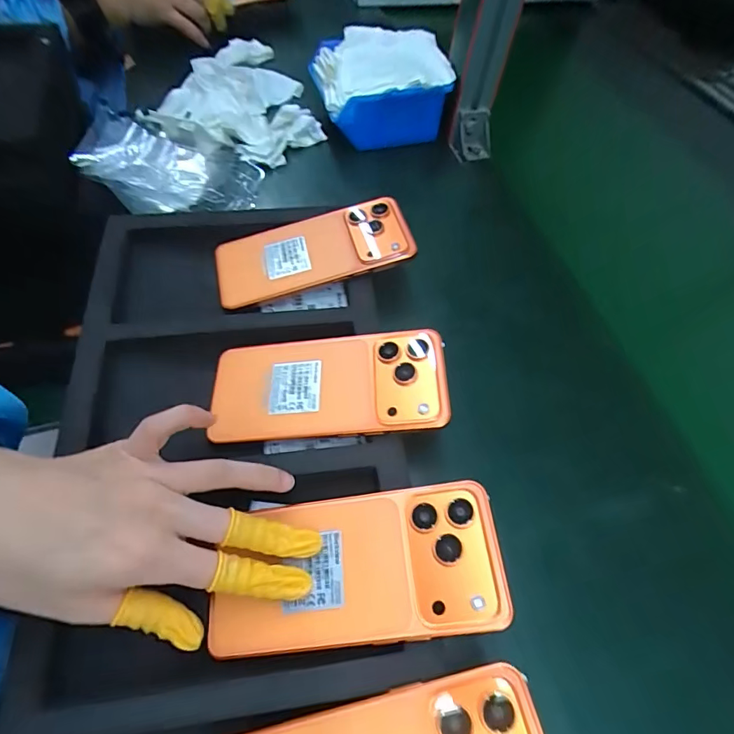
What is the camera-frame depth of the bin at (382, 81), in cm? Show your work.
Edge pixels: (311, 75), (456, 75)
Physical span across the line of sight ≈ 16.1 cm
Apparent span = 456 - 311 = 145 px
Focal length ≈ 450 px
Depth = focal length * physical span / apparent span = 450 * 16.1 / 145 = 50.0 cm
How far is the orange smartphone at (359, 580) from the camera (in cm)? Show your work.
Edge pixels: (209, 602), (504, 566)
Physical span across the line of sight ≈ 16.4 cm
Apparent span = sqrt((504 - 209)^2 + (602 - 566)^2) = 297 px
Depth = focal length * physical span / apparent span = 450 * 16.4 / 297 = 24.8 cm
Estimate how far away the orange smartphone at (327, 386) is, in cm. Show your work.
Edge pixels: (212, 400), (447, 379)
Physical span across the line of sight ≈ 16.5 cm
Apparent span = sqrt((447 - 212)^2 + (400 - 379)^2) = 236 px
Depth = focal length * physical span / apparent span = 450 * 16.5 / 236 = 31.5 cm
